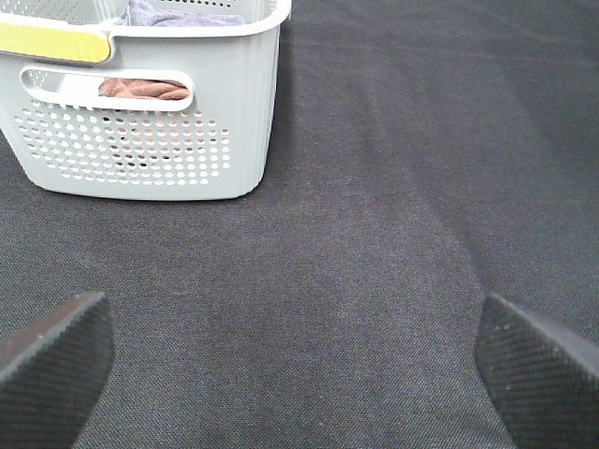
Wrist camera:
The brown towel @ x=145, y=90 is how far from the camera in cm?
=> 39.9 centimetres
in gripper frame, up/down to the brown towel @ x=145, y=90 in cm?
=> 2.2 centimetres up
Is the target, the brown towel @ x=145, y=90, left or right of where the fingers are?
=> Left
